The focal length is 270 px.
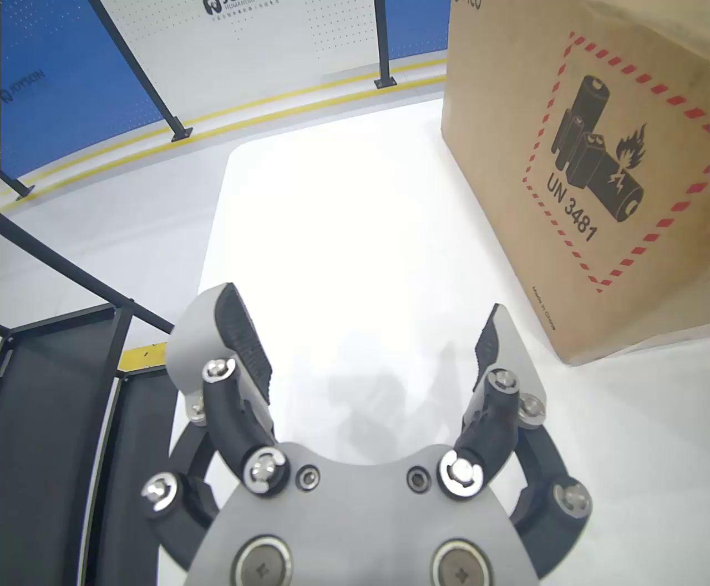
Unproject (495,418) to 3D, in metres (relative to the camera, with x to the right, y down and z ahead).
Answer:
(0.038, 0.036, 0.074)

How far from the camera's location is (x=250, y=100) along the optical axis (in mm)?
1758

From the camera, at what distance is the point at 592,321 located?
5.54 inches

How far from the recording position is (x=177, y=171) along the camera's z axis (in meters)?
1.576

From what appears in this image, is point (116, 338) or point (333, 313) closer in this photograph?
point (333, 313)

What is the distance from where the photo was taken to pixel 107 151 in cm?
177.2

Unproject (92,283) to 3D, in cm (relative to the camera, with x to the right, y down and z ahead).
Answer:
(-51.8, -1.8, 48.2)

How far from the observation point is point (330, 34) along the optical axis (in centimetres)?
155.0

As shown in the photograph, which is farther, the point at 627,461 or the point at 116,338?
the point at 116,338

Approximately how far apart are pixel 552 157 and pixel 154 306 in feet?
4.395

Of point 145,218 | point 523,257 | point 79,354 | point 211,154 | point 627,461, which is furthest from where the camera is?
point 211,154

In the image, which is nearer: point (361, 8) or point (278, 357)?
point (278, 357)

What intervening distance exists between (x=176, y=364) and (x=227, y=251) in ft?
0.748

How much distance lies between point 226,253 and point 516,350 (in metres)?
0.282

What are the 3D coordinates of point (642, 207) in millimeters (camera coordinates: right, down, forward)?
(114, -35, 98)

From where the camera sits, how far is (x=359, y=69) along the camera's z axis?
1735 mm

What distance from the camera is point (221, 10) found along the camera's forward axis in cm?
132.9

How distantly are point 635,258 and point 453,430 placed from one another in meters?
0.132

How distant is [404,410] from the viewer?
0.577 feet

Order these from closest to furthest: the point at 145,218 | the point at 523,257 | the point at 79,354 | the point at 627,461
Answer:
the point at 627,461 → the point at 523,257 → the point at 79,354 → the point at 145,218

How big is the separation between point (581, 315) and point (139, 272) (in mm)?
1557

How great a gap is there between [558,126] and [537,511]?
17.4cm

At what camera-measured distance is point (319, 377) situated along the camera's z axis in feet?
0.647
